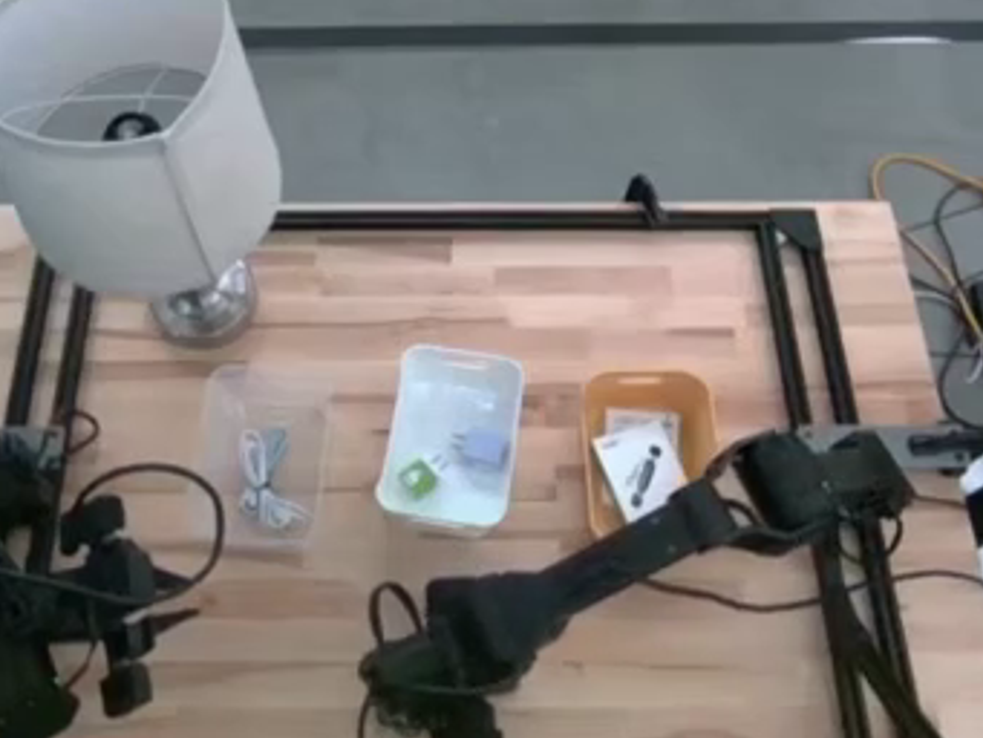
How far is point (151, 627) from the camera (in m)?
0.775
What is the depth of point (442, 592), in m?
0.913
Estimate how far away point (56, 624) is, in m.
0.729
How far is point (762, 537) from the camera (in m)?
0.678
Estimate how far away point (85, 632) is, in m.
0.750
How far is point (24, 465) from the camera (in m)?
0.933
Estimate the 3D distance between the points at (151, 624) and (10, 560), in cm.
14.7
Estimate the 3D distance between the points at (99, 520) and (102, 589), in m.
0.083
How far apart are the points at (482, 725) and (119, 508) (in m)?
0.390
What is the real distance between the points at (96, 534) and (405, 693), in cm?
28.2
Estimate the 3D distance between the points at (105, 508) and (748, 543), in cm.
53.4
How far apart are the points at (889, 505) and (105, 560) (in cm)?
73.4
